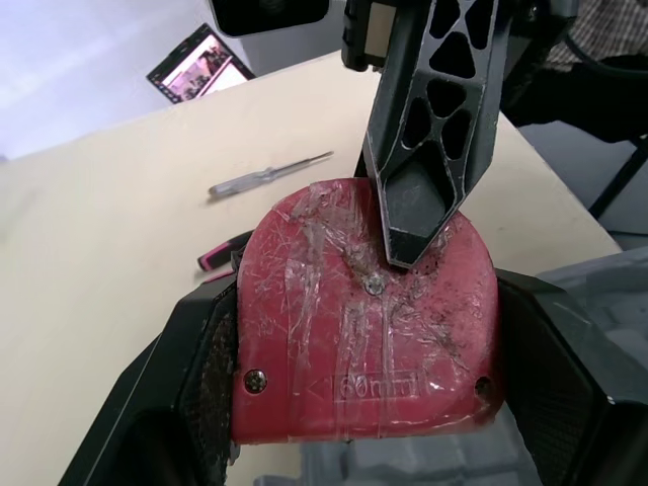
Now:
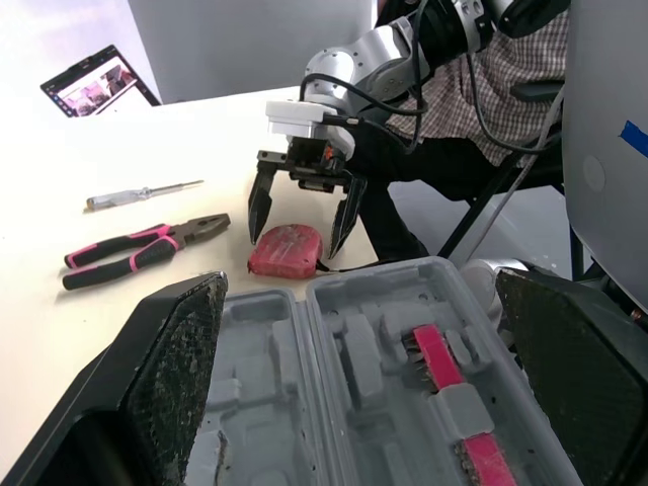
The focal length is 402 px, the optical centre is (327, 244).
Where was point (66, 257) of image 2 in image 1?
[199, 259]
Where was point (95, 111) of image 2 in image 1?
[198, 94]
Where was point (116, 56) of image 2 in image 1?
[210, 34]
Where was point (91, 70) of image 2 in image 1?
[190, 52]
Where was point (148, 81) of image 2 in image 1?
[241, 55]
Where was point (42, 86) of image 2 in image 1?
[147, 77]
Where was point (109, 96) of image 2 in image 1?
[209, 77]
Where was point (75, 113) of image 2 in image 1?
[180, 100]
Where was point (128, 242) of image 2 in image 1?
hidden
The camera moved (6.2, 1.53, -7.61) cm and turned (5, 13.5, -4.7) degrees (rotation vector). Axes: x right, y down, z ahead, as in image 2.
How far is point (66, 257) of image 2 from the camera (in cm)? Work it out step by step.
Same point in image 1: (199, 259)
Lens distortion: small
Corrected for the turn = (199, 259) rotated by (-5, -13.5, 4.7) degrees = (80, 282)
Shift in y = 282 - 257 = 25 px
Pixels from centre = 282 - 244 = 38 px
Depth = (focal length * move down - pixels from centre * move ahead) / shift = (402 * 1.53 - 38 * (-7.61)) / 25 = (615.06 - (-289.18)) / 25 = 904.24 / 25 = 36.2 cm
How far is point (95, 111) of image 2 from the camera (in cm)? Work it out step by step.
Same point in image 1: (198, 94)
Lens distortion: small
Corrected for the turn = (198, 94) rotated by (-5, -13.5, 4.7) degrees = (102, 104)
Shift in x = 102 - 95 = 7 px, too small to triangulate
Estimated depth: about 83.5 cm
